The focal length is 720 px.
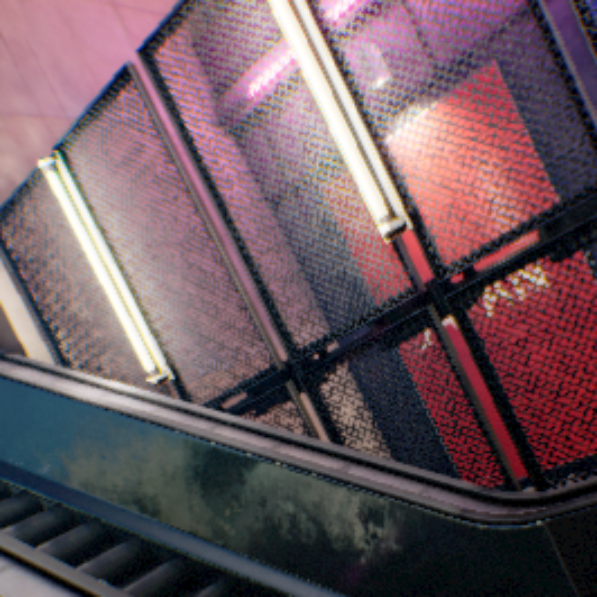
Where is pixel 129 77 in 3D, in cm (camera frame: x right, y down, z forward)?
(-115, -147, 560)

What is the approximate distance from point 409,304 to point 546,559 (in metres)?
1.84

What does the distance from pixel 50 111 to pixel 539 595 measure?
6880 millimetres

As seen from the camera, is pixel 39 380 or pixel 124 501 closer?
pixel 124 501

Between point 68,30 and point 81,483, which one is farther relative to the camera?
point 68,30

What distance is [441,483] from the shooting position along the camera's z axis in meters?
4.08

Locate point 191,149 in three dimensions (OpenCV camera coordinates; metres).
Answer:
(-0.70, -0.96, 5.37)

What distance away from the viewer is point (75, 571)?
307 cm

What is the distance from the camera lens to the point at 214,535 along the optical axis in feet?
16.0

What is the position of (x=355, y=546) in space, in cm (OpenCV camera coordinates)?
(35, 152, 415)

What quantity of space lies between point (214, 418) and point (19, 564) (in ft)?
6.62

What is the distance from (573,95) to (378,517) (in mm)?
2480

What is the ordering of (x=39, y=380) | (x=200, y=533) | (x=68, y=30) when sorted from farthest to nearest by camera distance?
(x=68, y=30)
(x=39, y=380)
(x=200, y=533)

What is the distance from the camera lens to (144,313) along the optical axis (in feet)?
19.5

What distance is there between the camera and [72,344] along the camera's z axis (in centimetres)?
654

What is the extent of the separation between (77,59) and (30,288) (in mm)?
3200

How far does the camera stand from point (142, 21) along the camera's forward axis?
32.7ft

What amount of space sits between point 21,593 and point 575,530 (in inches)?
102

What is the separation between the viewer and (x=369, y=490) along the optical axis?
4.02 m

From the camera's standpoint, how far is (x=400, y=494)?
3.91m

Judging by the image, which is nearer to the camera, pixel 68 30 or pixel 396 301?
pixel 396 301

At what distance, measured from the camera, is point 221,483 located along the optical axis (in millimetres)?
4734

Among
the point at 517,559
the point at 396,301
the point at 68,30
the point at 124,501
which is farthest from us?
the point at 68,30
